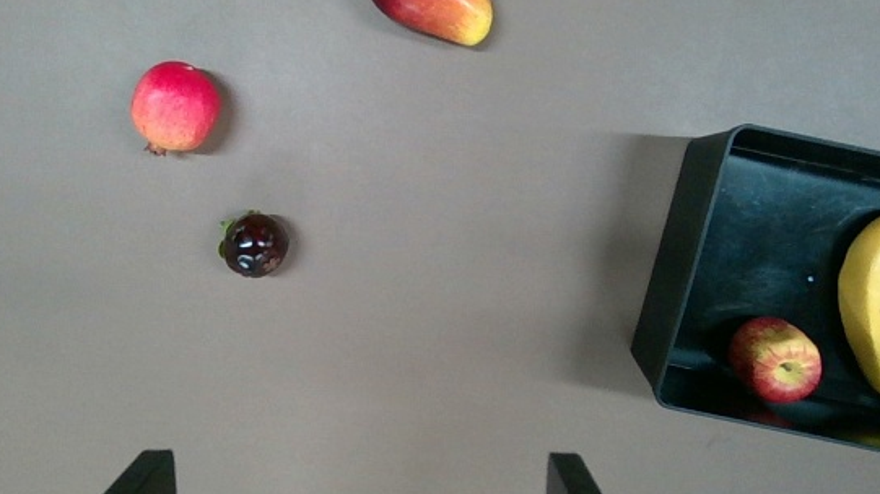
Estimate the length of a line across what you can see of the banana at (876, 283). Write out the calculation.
True span ≈ 16.4 cm
Opposite edges: (876, 218), (876, 392)
Span in the image = 392 - 218 = 174 px
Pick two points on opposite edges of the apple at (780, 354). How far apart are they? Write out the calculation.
True span ≈ 6.7 cm
Opposite edges: (748, 386), (803, 332)
Span in the image = sqrt((803 - 748)^2 + (386 - 332)^2) = 77 px
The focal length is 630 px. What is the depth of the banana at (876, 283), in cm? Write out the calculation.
Distance = focal length * true span / span in the image = 630 * 16.4 / 174 = 59.4 cm
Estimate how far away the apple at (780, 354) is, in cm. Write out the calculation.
Distance = focal length * true span / span in the image = 630 * 6.7 / 77 = 54.8 cm
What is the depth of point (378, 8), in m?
0.557
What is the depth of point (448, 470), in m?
0.659
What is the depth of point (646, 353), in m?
0.582
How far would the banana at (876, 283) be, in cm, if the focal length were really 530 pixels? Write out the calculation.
Distance = focal length * true span / span in the image = 530 * 16.4 / 174 = 50.0 cm
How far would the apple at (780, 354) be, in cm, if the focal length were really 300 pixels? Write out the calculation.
Distance = focal length * true span / span in the image = 300 * 6.7 / 77 = 26.1 cm
